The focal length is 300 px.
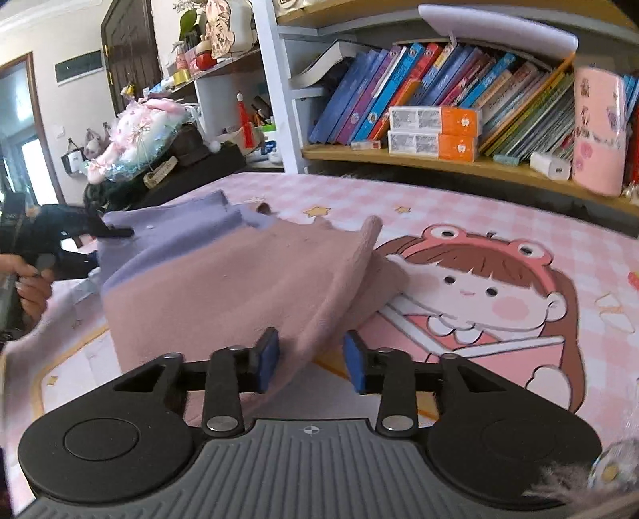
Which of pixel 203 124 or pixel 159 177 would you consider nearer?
pixel 159 177

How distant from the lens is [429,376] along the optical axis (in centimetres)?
7.9

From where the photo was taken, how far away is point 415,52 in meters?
0.376

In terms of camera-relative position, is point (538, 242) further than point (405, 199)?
No

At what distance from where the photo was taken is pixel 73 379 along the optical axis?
0.177 metres

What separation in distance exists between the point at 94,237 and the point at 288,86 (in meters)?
0.431

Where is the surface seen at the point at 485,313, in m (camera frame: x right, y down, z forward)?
(0.123, 0.033, 0.181)

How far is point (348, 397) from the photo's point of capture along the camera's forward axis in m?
0.150

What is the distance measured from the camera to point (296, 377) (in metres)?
0.168

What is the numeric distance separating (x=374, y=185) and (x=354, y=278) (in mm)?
322

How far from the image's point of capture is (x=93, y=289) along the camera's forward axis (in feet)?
1.004

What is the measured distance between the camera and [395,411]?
60 mm

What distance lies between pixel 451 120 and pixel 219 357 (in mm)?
431

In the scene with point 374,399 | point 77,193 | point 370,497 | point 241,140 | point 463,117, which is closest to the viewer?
point 370,497

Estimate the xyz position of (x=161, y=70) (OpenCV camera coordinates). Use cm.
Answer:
(-80.9, -107.2, 122.7)

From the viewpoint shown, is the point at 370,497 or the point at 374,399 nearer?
the point at 370,497

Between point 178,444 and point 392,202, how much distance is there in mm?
376

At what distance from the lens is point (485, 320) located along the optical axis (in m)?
0.176

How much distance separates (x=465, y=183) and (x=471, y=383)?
1.516ft

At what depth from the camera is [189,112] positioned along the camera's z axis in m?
0.651

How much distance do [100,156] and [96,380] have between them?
0.693 metres

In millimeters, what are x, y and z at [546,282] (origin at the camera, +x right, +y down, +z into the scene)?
(196, 14, 190)

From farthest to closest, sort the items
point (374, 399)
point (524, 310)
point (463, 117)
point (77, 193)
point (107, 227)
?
1. point (77, 193)
2. point (463, 117)
3. point (107, 227)
4. point (524, 310)
5. point (374, 399)
